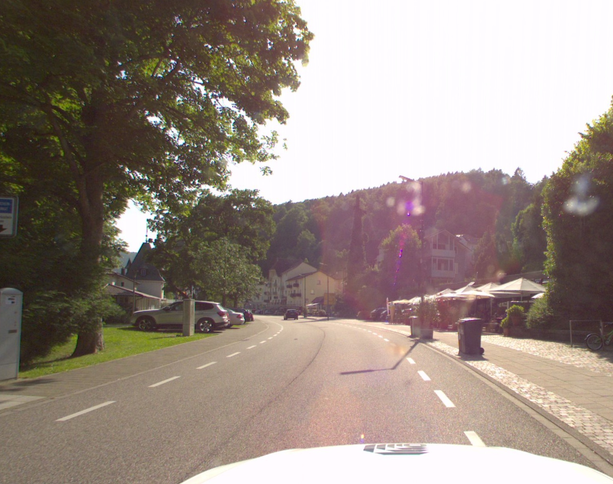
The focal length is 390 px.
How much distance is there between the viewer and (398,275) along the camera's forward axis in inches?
2186

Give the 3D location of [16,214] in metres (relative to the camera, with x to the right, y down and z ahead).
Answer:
(-5.35, -0.41, 8.94)

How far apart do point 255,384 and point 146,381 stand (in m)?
2.39

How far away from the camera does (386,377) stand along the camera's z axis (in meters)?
7.36

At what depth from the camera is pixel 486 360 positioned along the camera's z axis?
8898 millimetres

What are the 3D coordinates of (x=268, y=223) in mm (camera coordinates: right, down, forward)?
(-4989, -2507, 61676)

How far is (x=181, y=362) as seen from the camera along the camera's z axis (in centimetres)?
1086

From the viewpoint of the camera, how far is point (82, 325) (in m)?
11.5

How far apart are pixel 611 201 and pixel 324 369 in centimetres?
1122

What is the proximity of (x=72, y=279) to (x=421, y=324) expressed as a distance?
12226 mm

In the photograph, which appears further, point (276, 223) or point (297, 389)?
point (276, 223)

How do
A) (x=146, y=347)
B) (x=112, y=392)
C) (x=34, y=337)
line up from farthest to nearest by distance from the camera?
(x=146, y=347), (x=34, y=337), (x=112, y=392)

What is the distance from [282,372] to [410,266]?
160ft

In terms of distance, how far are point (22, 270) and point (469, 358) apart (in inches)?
407

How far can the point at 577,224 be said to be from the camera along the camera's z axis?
1273cm

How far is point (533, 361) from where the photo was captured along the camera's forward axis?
27.3ft

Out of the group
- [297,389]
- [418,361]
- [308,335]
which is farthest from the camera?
[308,335]

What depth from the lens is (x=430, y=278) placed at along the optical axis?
5720 cm

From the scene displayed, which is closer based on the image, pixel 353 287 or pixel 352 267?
pixel 353 287

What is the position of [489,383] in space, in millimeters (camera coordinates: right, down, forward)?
(3298, 2503, 6211)

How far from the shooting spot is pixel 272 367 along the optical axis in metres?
9.47

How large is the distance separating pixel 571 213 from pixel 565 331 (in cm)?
442

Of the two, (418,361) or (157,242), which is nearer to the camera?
(418,361)
